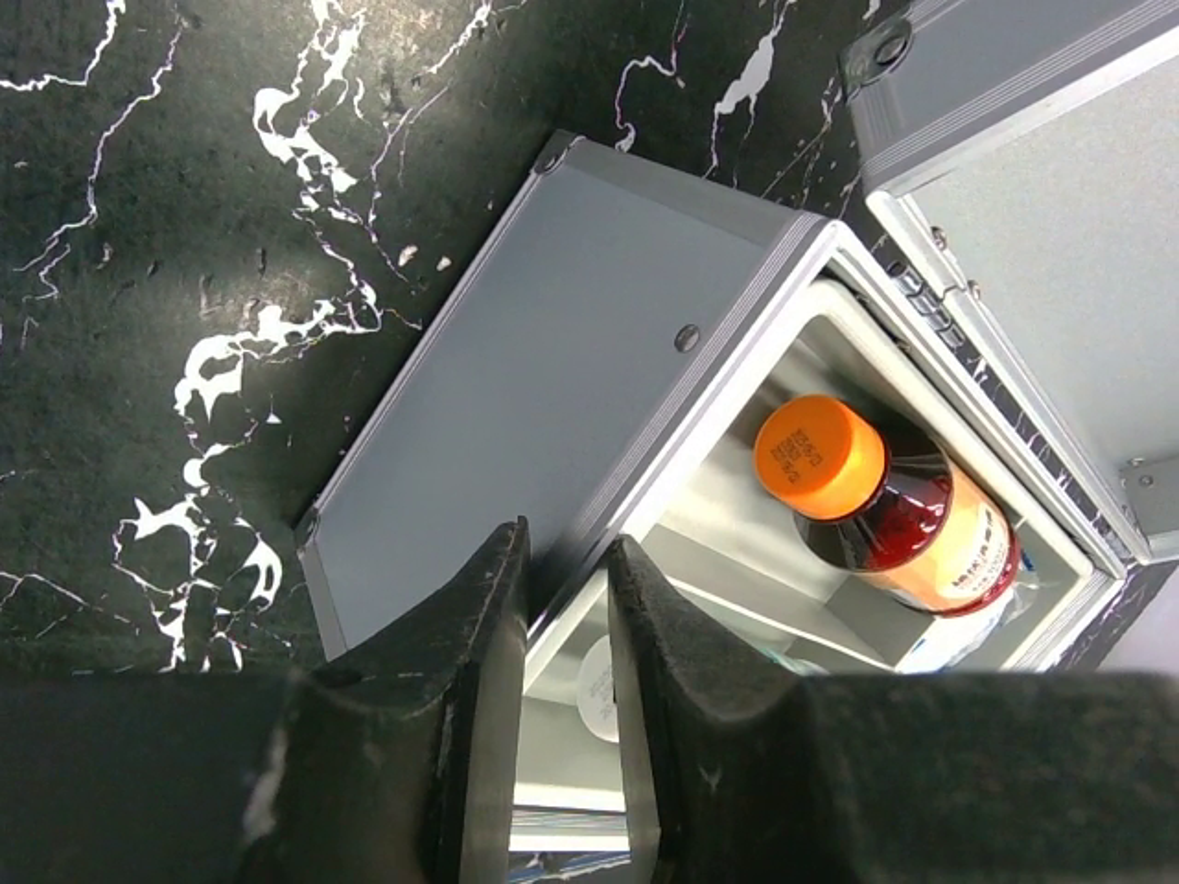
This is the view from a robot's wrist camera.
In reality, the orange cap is 31 millimetres wide.
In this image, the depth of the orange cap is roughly 174 millimetres.
